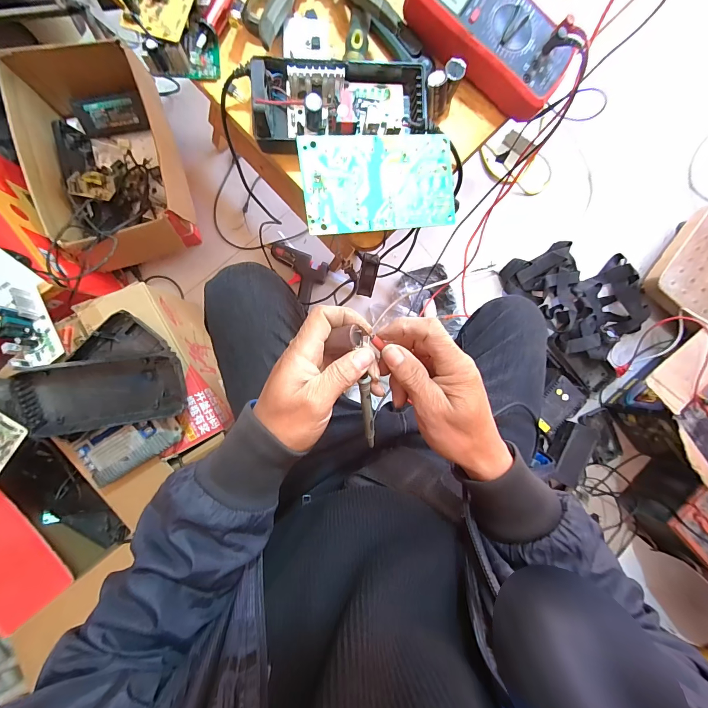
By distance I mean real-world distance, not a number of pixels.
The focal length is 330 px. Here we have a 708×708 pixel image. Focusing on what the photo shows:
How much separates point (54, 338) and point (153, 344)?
0.156 metres

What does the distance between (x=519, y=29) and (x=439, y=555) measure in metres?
0.524

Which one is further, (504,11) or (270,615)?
(504,11)

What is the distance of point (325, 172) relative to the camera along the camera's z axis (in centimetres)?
32.1

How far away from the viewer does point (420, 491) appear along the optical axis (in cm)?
39.0

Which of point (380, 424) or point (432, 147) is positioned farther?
point (380, 424)

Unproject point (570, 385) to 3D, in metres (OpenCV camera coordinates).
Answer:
(0.598, 0.087, 0.914)

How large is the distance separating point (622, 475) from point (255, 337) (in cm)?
114.5

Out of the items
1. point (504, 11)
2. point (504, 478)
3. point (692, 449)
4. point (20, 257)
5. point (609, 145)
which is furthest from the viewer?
point (609, 145)

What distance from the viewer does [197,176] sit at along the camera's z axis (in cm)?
87.3

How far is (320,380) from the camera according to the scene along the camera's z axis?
26.4 cm

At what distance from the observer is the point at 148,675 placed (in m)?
0.213

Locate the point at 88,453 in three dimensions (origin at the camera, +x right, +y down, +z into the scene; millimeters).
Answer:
(-442, 166, 552)

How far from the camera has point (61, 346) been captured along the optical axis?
56.2cm

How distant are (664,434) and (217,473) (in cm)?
111.7

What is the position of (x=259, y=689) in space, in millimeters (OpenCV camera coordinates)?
(-59, 208, 206)

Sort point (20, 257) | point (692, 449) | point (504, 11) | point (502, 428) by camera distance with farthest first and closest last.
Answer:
point (692, 449) → point (20, 257) → point (502, 428) → point (504, 11)

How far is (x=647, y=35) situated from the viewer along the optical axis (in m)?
1.182

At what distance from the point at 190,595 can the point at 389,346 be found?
0.857 feet

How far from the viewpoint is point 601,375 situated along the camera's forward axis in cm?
96.5

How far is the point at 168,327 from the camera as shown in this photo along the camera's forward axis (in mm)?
608

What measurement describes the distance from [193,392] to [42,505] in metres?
0.467
